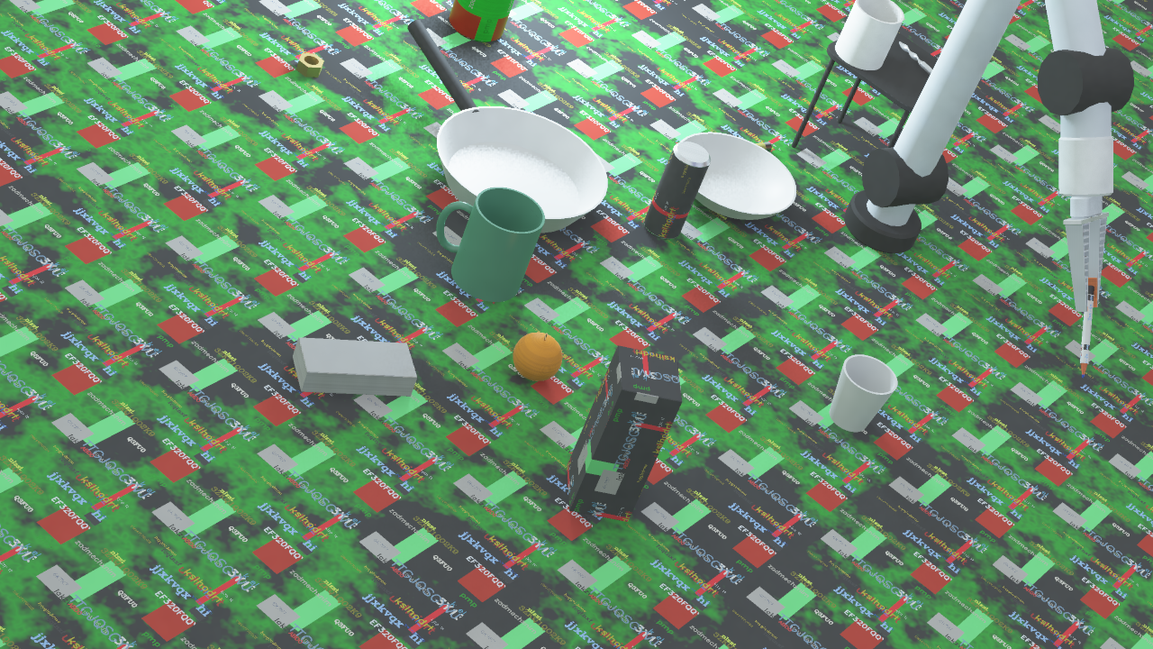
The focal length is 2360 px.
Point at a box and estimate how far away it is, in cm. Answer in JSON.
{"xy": [354, 367], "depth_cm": 277.5}
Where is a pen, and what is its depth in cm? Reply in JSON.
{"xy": [1086, 331], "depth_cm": 305.0}
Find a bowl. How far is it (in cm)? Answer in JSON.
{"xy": [742, 178], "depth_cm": 337.6}
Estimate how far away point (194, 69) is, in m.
3.180
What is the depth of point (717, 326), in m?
3.105
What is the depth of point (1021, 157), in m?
3.674
